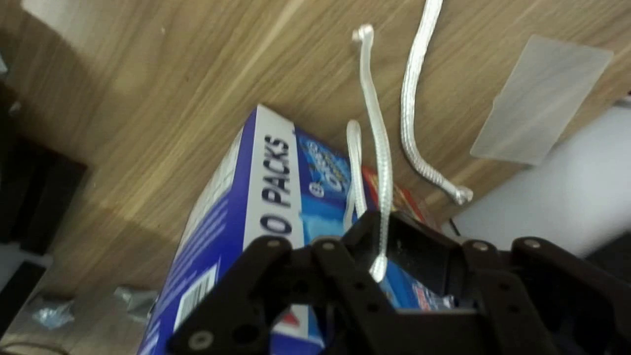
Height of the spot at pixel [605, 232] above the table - 9.8cm
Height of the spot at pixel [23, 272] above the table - 3.7cm
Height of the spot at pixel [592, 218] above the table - 7.9cm
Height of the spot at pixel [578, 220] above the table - 7.4cm
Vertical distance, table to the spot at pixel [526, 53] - 0.0cm
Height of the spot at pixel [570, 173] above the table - 2.3cm
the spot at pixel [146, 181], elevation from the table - 0.0cm
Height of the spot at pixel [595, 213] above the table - 7.6cm
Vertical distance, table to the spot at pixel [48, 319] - 1.8cm
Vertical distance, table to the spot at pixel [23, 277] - 4.3cm
